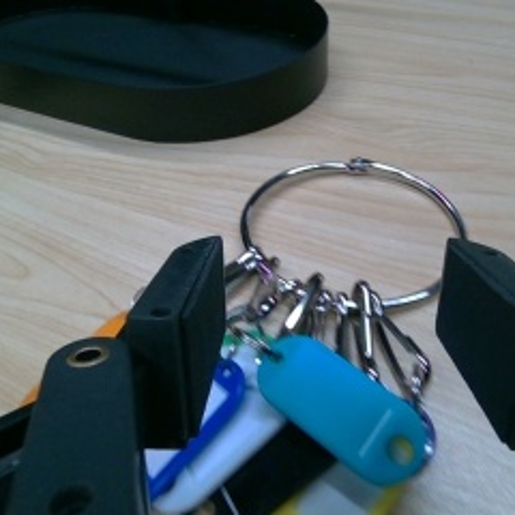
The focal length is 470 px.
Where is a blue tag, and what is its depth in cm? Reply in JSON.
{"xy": [357, 419], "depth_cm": 11.4}
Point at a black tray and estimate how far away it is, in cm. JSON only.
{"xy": [157, 69], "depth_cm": 30.3}
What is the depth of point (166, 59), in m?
0.31
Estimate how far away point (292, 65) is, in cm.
23.4
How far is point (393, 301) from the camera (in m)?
0.16
